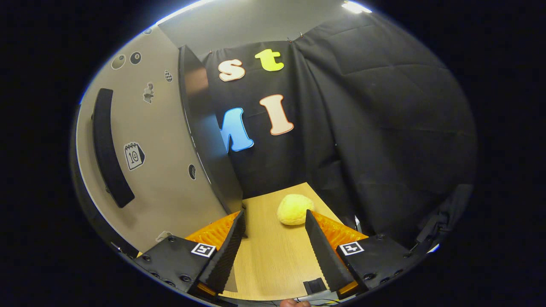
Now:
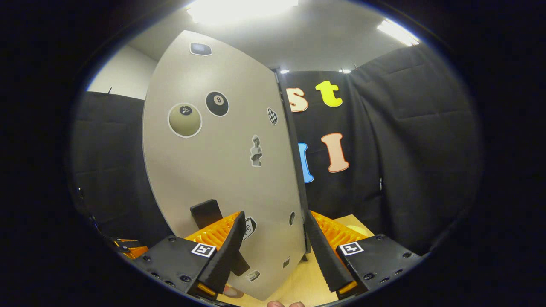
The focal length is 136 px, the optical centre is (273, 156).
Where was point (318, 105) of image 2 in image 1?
[257, 71]
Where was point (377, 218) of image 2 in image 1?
[338, 187]
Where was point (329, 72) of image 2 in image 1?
[273, 42]
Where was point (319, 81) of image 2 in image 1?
[259, 50]
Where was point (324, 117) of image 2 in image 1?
[263, 81]
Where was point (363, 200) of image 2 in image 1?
[318, 166]
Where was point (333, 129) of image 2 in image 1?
[273, 92]
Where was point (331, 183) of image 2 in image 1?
[277, 147]
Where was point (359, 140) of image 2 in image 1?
[304, 100]
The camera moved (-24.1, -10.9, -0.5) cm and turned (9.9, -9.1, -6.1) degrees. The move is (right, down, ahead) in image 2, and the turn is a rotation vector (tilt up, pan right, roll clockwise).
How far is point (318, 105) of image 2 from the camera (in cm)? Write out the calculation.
Match in image 1: (257, 71)
Lens distortion: too large to triangulate
Estimated depth ~ 87.1 cm
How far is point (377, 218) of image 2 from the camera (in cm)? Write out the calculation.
Match in image 1: (338, 187)
Lens distortion: too large to triangulate
Estimated depth ~ 70.5 cm
